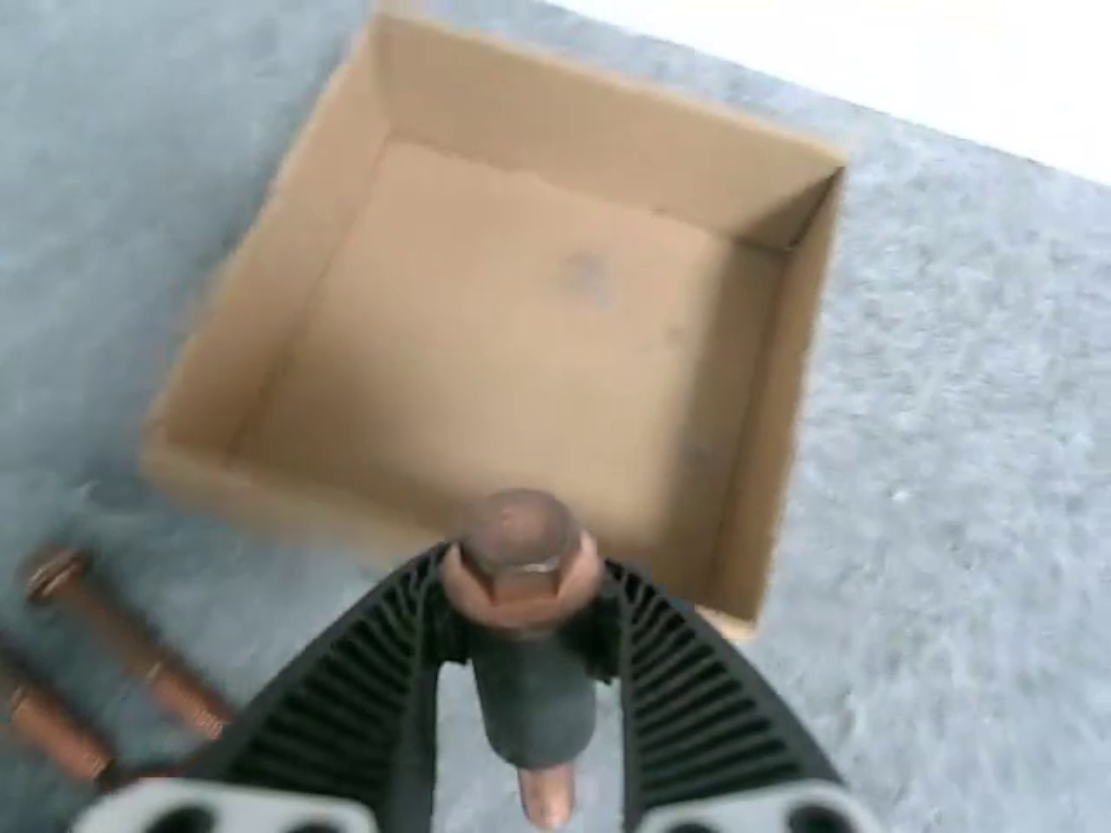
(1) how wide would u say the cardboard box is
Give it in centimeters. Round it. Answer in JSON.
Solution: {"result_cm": 16}
